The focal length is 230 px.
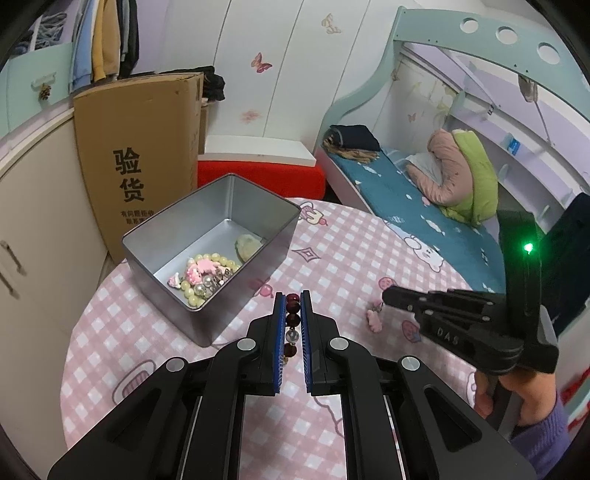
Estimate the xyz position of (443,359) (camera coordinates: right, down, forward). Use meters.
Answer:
(0.184, 0.136, 0.206)

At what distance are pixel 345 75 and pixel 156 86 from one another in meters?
1.220

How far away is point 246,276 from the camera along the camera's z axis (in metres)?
0.171

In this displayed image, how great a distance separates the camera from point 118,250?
0.854m

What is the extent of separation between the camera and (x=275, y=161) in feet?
3.982

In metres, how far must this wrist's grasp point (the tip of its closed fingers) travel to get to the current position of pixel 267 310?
0.089

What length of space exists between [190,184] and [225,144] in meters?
0.533

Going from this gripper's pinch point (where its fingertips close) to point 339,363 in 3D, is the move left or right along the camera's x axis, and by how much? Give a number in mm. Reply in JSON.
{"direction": "right", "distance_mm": 17}

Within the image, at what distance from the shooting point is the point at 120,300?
0.563 feet

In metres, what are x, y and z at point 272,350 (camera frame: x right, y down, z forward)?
(-0.007, 0.039, 0.078)

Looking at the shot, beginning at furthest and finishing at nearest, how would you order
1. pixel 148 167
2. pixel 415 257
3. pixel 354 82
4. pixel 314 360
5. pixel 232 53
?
pixel 354 82
pixel 232 53
pixel 148 167
pixel 415 257
pixel 314 360

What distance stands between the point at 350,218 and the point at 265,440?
0.318 m

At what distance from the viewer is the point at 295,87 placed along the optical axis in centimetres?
117.8

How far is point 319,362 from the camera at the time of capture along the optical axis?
0.237ft

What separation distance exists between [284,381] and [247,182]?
0.198 meters

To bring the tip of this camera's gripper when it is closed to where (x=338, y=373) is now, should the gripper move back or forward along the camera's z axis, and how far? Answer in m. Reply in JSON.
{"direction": "back", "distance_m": 0.063}

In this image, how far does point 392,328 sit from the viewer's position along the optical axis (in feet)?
0.744

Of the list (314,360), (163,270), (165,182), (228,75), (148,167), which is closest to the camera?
(314,360)

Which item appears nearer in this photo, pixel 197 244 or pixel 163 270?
pixel 163 270

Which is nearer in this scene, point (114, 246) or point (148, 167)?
point (148, 167)

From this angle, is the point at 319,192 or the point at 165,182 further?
the point at 319,192

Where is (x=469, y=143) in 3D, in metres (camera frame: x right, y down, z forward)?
(1.199, -0.690, 1.060)

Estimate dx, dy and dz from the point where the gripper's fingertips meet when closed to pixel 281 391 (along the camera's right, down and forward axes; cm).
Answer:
(-0.8, 8.4, 2.9)

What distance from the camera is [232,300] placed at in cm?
16.8

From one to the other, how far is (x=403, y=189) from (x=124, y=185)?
4.688 ft

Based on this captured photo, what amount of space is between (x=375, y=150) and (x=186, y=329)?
1511mm

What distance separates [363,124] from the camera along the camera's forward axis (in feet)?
4.795
